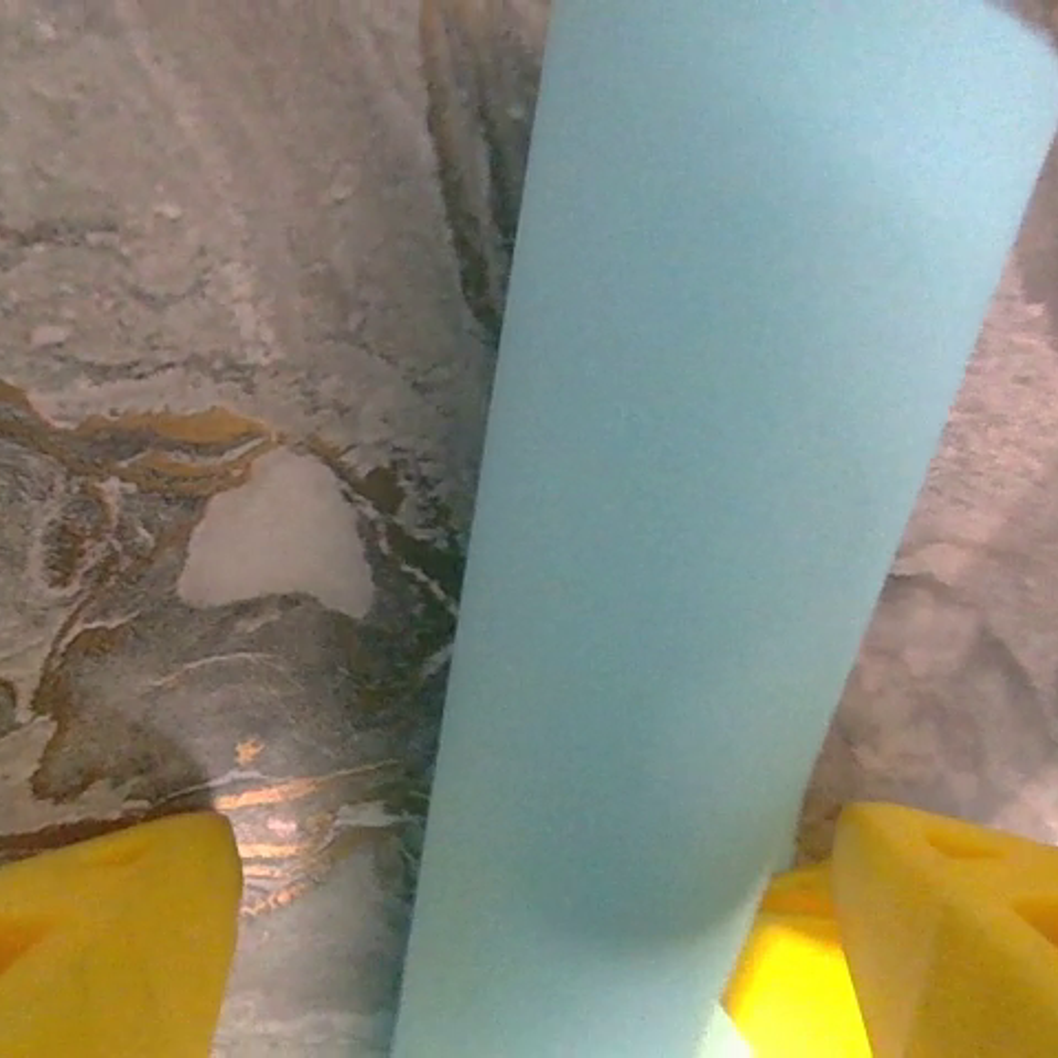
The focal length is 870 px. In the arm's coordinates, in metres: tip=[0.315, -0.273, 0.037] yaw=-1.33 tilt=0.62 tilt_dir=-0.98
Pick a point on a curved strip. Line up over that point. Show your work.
Curved strip: at (728, 486)
Going straight down, the gripper lands at: (530, 855)
Error right in the picture: about 0.010 m
Error up in the picture: about 0.042 m
Picture right, in the arm's axes = (cos(yaw), sin(yaw)) = (cos(-1.33), sin(-1.33)) = (0.238, -0.971)
Picture up, in the arm's axes = (-sin(yaw), cos(yaw)) = (0.971, 0.238)
Move = error right * picture right + error up * picture up = 0.010 * (0.238, -0.971) + 0.042 * (0.971, 0.238) = (0.043, 0.000) m
New position = tip + move = (0.315, -0.273) + (0.043, 0.000) = (0.358, -0.273) m
Distance to move = sqrt(0.043^2 + 0.000^2) = 0.043 m
Already lined up (within 0.02 m)? 0.043 >= 0.02, so no
